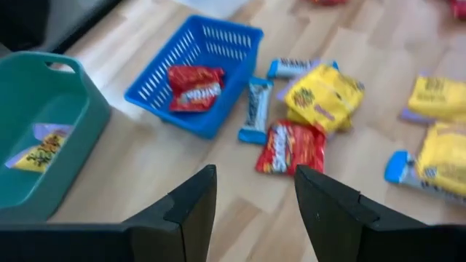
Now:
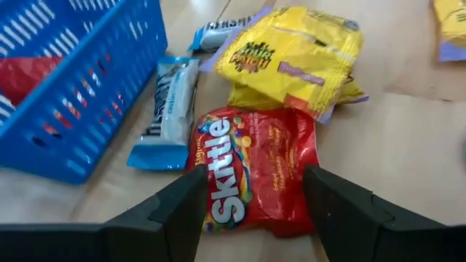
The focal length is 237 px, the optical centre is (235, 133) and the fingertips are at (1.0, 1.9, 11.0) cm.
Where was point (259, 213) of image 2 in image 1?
[292, 170]
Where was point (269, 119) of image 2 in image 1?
[304, 131]
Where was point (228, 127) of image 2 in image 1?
[285, 130]
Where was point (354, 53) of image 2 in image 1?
[355, 105]
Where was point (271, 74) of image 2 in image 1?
[310, 110]
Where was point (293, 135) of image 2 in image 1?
[314, 141]
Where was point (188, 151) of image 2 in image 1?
[266, 137]
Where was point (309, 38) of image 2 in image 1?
[334, 93]
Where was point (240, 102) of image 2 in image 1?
[293, 118]
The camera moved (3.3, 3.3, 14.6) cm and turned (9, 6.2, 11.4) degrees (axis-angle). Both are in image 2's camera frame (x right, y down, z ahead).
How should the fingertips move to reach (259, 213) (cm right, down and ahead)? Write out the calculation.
In image 1: (292, 170)
Lens distortion: small
Without the rotation = (292, 170) rotated by (-9, -6.2, -11.4) degrees = (277, 198)
Disparity in x = 277 − 259 = 18 px
Pixels from centre = 277 − 235 = 42 px
Depth = (focal length × move right − pixels from centre × move ahead) / disparity = (237 × 3.3 − 42 × 14.6) / 18 = (782.1 − 613.2) / 18 = 168.9 / 18 = 9.4 cm
Right of the camera = (x − centre x) × depth / focal length = (259 − 235) × 9.4 / 237 = 1.0 cm
Down from the camera = (y − centre y) × depth / focal length = (213 − 133) × 9.4 / 237 = 3.2 cm
From the fingertips = (right, down, depth) − fingertips = (1.0, 3.2, 9.4) − (1.0, 1.9, 11.0) = (0.0, 1.3, -1.6) cm
Is that point where the fingertips would close? yes
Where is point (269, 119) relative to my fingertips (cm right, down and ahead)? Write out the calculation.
In image 1: (304, 131)
Lens distortion: small
Without the rotation = (304, 131) rotated by (-9, -6.2, -11.4) degrees = (279, 157)
Disparity in y = 157 − 119 = 38 px
Pixels from centre = 157 − 133 = 24 px
Depth = (focal length × move down − pixels from centre × move ahead) / disparity = (237 × 3.3 − 24 × 14.6) / 38 = (782.1 − 350.4) / 38 = 431.7 / 38 = 11.4 cm
Right of the camera = (x − centre x) × depth / focal length = (269 − 235) × 11.4 / 237 = 1.6 cm
Down from the camera = (y − centre y) × depth / focal length = (119 − 133) × 11.4 / 237 = -0.7 cm
From the fingertips = (right, down, depth) − fingertips = (1.6, -0.7, 11.4) − (1.0, 1.9, 11.0) = (0.6, -2.6, 0.4) cm
Is that point where the fingertips would close? no
